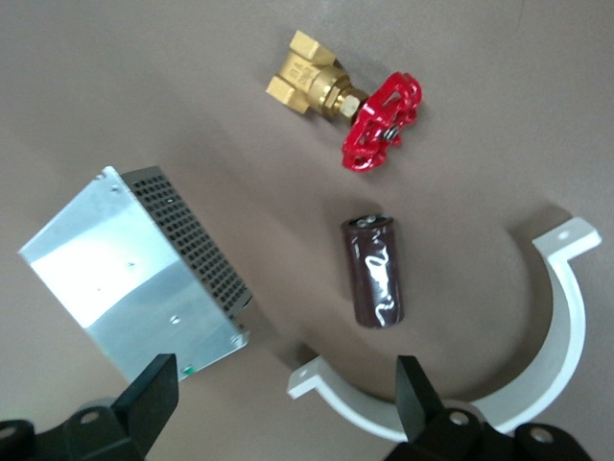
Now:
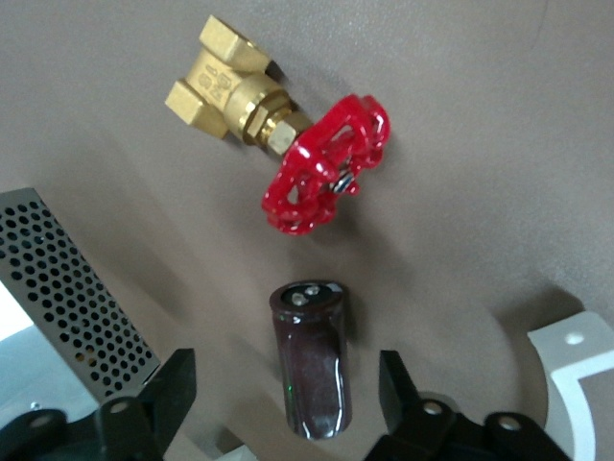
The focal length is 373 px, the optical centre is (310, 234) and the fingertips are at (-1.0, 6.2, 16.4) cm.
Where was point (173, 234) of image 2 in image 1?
[263, 190]
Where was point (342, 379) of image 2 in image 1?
[396, 282]
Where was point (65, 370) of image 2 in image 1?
[197, 287]
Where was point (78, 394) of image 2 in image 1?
[207, 305]
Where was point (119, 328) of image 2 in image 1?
[224, 266]
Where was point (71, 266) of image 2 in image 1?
[189, 220]
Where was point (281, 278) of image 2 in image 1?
[344, 215]
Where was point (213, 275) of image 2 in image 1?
[293, 218]
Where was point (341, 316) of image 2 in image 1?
[394, 234]
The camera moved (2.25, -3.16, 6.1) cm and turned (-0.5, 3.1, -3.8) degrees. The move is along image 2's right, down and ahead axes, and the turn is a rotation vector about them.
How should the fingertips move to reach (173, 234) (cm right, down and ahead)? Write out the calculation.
Same point in image 1: (263, 190)
Lens distortion: small
With the camera's turn undone = (263, 190) rotated by (0.5, -3.1, 3.8) degrees = (245, 183)
Parallax in x = 245 - 173 = 72 px
Pixels from centre = 245 - 310 = -65 px
Depth = (focal length * move right - pixels from centre * move ahead) / parallax = (373 * 2.25 - (-65) * 6.1) / 72 = (839.25 - (-396.5)) / 72 = 1235.75 / 72 = 17.2 cm
Right of the camera = (x - centre x) * depth / focal length = (173 - 310) * 17.2 / 373 = -6.3 cm
Down from the camera = (y - centre y) * depth / focal length = (234 - 234) * 17.2 / 373 = 0.0 cm
From the fingertips = (right, down, depth) - fingertips = (-6.3, 0.0, 17.2) - (-1.0, 6.2, 16.4) = (-5.3, -6.2, 0.8) cm
If I closed now, would that point be between the fingertips? no
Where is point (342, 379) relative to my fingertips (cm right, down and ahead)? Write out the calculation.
Same point in image 1: (396, 282)
Lens distortion: small
With the camera's turn undone = (396, 282) rotated by (0.5, -3.1, 3.8) degrees = (372, 283)
Parallax in y = 283 - 379 = -96 px
Pixels from centre = 283 - 234 = 49 px
Depth = (focal length * move down - pixels from centre * move ahead) / parallax = (373 * (-3.16) - 49 * 6.1) / (-96) = (-1178.68 - 298.9) / (-96) = -1477.58 / (-96) = 15.4 cm
Right of the camera = (x - centre x) * depth / focal length = (342 - 310) * 15.4 / 373 = 1.3 cm
Down from the camera = (y - centre y) * depth / focal length = (379 - 234) * 15.4 / 373 = 6.0 cm
From the fingertips = (right, down, depth) - fingertips = (1.3, 6.0, 15.4) - (-1.0, 6.2, 16.4) = (2.3, -0.2, -1.0) cm
If I closed now, would that point be between the fingertips? maybe
